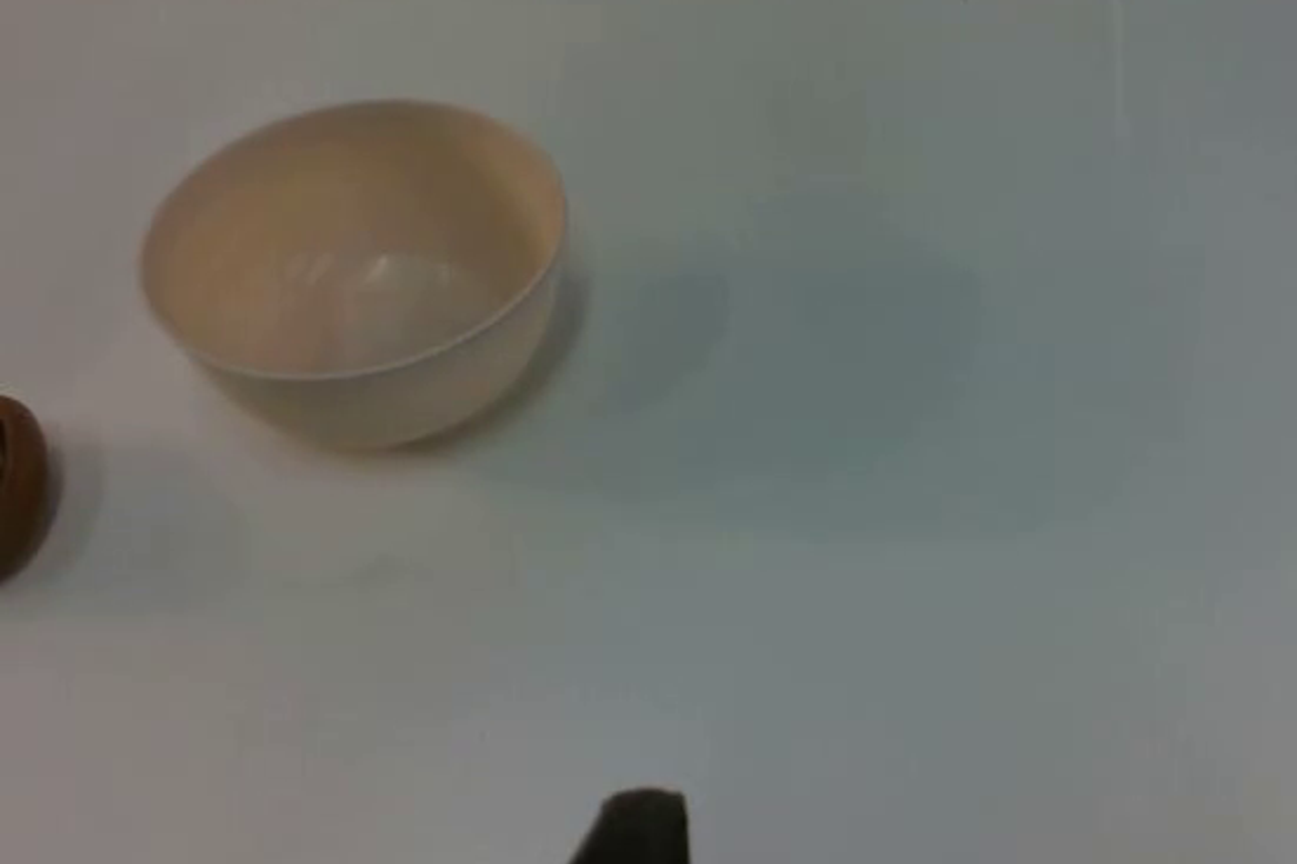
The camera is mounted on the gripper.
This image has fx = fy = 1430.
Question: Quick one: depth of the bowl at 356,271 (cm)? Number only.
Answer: 57

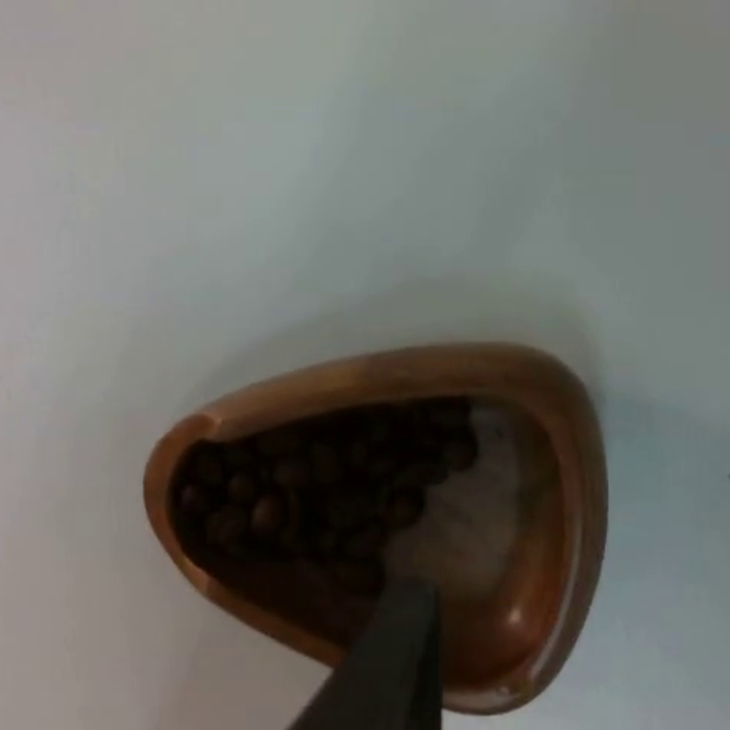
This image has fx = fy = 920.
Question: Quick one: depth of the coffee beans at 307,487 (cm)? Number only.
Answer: 19

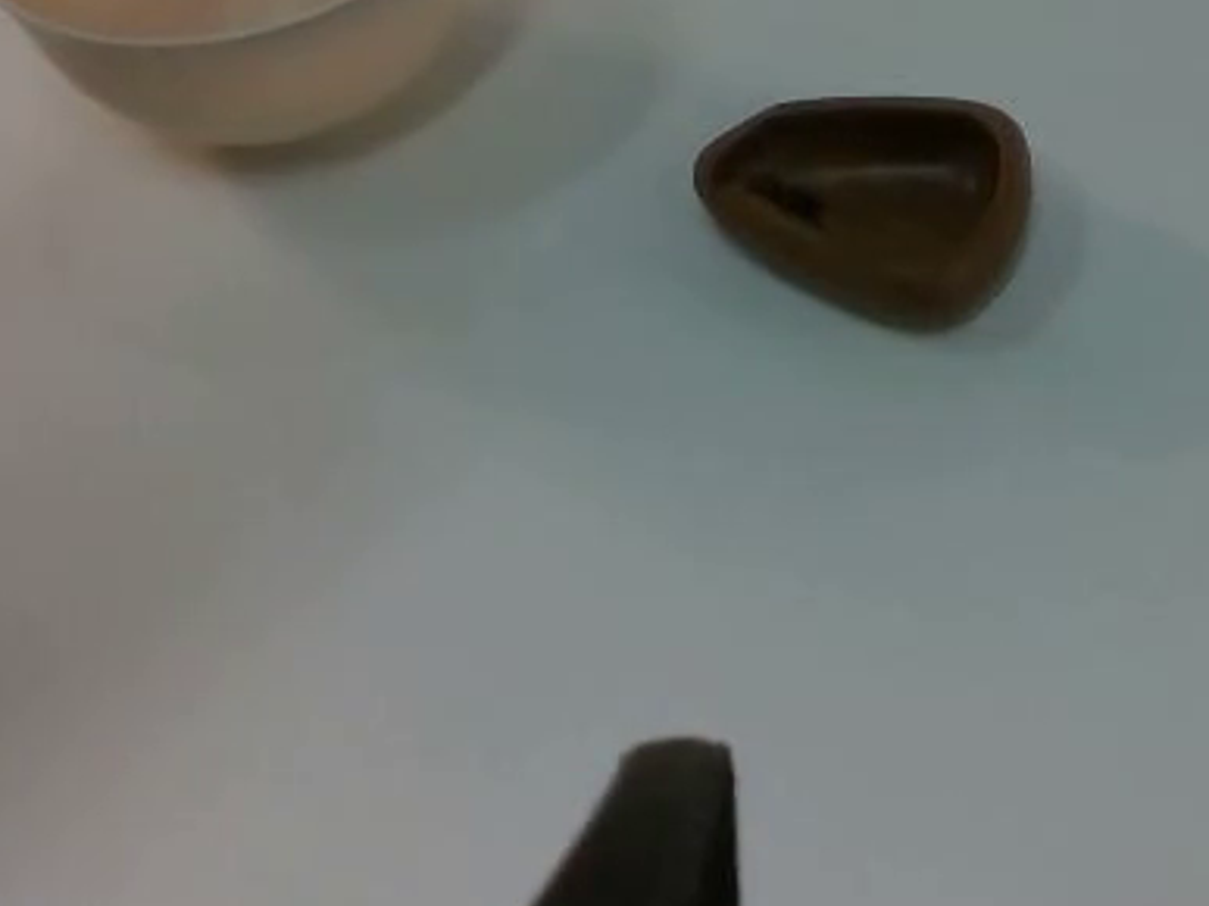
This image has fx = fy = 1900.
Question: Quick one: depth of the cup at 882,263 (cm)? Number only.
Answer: 50

